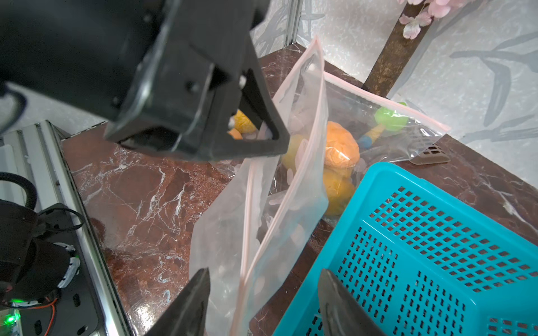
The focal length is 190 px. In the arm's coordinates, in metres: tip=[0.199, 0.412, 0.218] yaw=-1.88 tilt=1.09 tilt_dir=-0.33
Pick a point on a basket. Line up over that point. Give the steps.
Basket: pixel (440, 272)
Spot straight below the gripper: (258, 301)
Gap right in the image: about 0.276 m
Gap up in the image: about 0.036 m
Image right, in the arm's axes = (cos(yaw), sin(yaw)) = (cos(-1.88), sin(-1.88)) = (-0.304, -0.953)
Image up, in the arm's axes = (-sin(yaw), cos(yaw)) = (0.953, -0.304)
Move = gap right * image right + gap up * image up = 0.276 * (-0.304, -0.953) + 0.036 * (0.953, -0.304) = (-0.050, -0.274) m
Target = tip + move = (0.199, 0.412) + (-0.050, -0.274) = (0.149, 0.138) m
Length of the move = sqrt((-0.050)^2 + (-0.274)^2) = 0.279 m
Already lined up (within 0.02 m)? 0.279 >= 0.02, so no
